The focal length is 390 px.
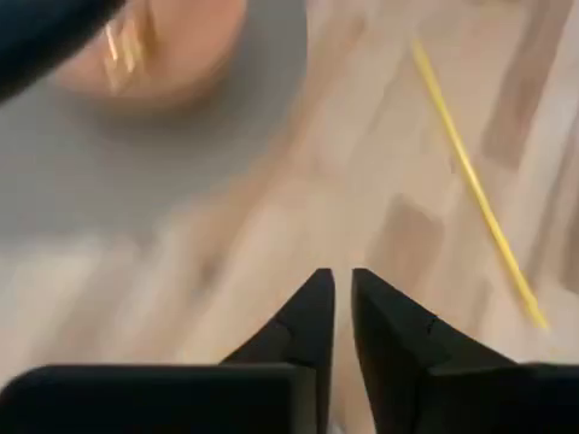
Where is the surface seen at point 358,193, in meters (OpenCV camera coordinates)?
(0.054, -0.018, 0.303)

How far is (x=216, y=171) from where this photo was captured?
11.39 inches

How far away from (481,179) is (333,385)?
0.686 ft

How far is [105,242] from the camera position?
0.26 meters

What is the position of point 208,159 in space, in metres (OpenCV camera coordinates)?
(-0.059, -0.042, 0.291)

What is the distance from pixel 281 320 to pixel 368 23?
0.34 metres

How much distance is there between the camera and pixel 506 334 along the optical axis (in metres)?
0.29

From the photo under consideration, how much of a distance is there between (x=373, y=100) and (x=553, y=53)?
0.697 feet

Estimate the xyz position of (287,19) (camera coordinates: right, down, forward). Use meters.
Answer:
(-0.001, -0.169, 0.335)

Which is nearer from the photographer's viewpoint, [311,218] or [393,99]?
[311,218]

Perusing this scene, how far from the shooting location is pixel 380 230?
0.978 ft

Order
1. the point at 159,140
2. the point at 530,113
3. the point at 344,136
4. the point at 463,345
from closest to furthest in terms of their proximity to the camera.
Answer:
the point at 463,345 < the point at 159,140 < the point at 344,136 < the point at 530,113

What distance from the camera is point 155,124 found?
0.953 ft

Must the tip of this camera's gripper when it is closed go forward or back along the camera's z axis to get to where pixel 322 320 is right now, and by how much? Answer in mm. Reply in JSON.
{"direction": "back", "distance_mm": 35}

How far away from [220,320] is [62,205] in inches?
5.09

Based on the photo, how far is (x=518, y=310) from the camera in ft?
0.98

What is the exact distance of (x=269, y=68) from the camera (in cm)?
31.9

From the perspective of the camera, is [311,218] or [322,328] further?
[311,218]

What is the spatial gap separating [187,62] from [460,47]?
10.33 inches

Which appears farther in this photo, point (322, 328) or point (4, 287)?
point (4, 287)

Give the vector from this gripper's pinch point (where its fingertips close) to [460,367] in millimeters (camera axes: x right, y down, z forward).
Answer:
(9, 2, -53)

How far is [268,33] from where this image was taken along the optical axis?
0.33 metres

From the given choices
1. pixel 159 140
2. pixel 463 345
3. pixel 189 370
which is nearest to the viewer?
pixel 189 370

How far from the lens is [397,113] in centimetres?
32.9

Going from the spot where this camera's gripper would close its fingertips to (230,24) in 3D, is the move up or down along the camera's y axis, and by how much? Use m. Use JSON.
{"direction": "up", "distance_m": 0.137}

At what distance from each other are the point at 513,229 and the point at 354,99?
173 mm

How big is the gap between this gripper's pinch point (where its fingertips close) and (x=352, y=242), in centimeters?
18.6
